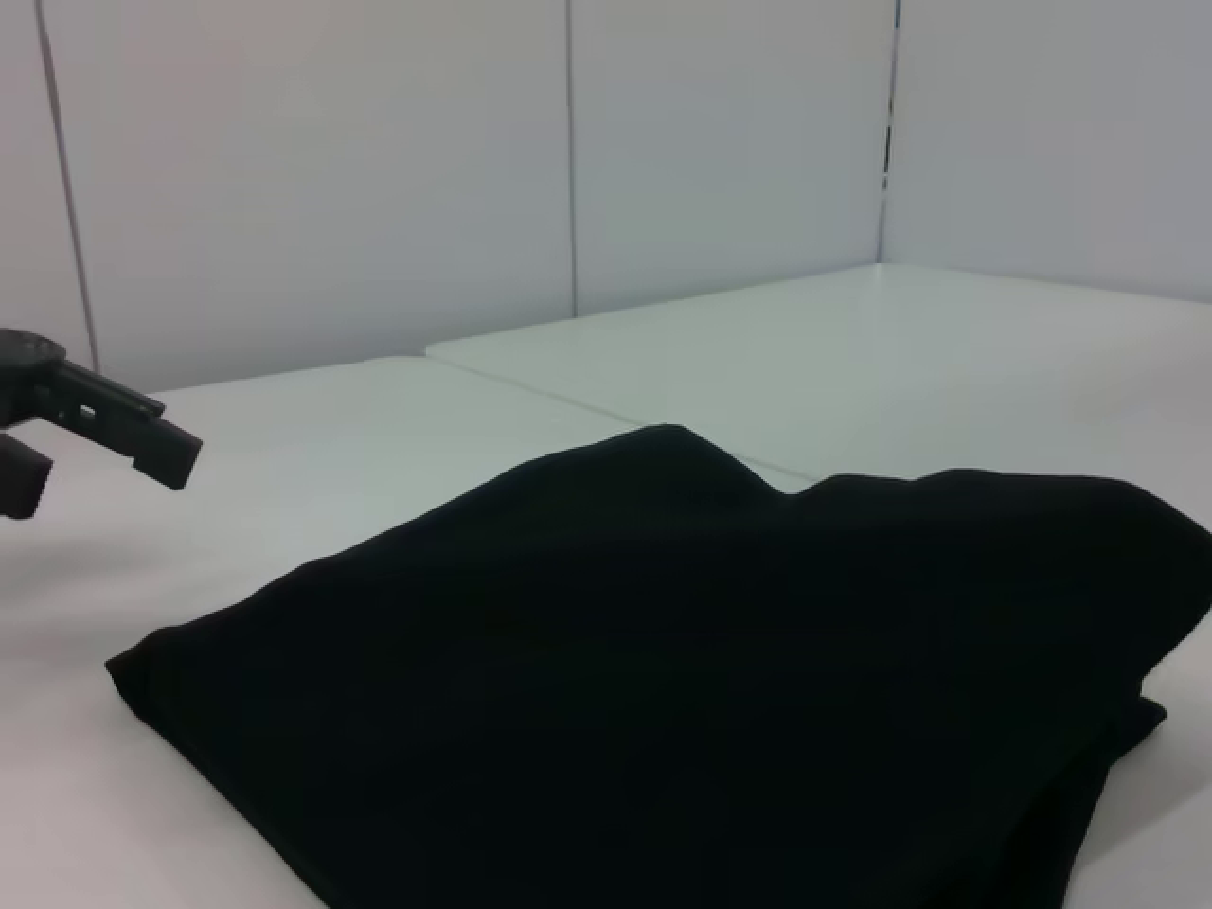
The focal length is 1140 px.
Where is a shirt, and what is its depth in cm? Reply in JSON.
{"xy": [720, 663], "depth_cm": 37.9}
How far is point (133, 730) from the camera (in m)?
0.372
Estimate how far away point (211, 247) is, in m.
0.845
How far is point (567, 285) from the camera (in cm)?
103.1
